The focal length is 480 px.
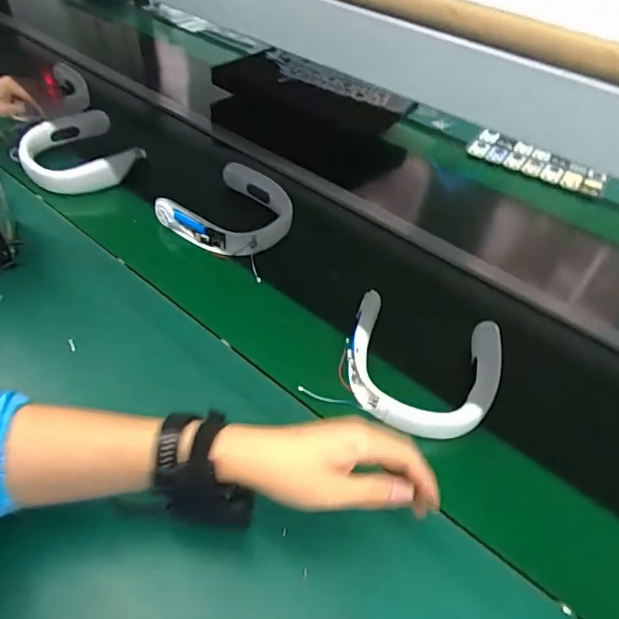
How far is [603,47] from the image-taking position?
235 millimetres

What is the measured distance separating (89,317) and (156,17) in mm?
1438

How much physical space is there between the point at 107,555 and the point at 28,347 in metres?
0.315

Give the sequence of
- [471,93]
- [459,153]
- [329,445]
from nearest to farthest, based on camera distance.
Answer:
[471,93], [329,445], [459,153]

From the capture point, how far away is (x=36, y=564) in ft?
1.524

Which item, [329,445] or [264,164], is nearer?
[329,445]

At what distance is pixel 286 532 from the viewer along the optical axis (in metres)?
0.502

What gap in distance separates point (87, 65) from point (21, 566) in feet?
4.193

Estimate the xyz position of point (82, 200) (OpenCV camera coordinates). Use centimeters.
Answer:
(-42.5, -20.4, 90.8)

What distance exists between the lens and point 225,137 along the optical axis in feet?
3.751

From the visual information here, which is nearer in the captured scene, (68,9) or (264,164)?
(264,164)

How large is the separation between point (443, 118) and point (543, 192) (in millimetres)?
311

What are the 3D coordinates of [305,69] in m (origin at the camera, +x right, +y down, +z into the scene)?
(-0.009, -0.567, 1.142)

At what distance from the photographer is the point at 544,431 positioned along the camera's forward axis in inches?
52.69

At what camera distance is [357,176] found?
53.67 inches

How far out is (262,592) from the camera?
0.467 m

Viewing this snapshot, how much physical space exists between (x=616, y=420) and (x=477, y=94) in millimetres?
1249

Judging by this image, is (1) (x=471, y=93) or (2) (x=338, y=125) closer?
(1) (x=471, y=93)

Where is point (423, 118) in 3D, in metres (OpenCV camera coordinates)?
(0.296, -0.496, 1.258)

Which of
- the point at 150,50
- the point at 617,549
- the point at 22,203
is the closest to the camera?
the point at 617,549

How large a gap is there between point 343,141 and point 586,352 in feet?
2.685

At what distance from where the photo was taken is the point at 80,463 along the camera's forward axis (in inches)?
16.26

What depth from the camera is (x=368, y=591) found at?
47.0cm
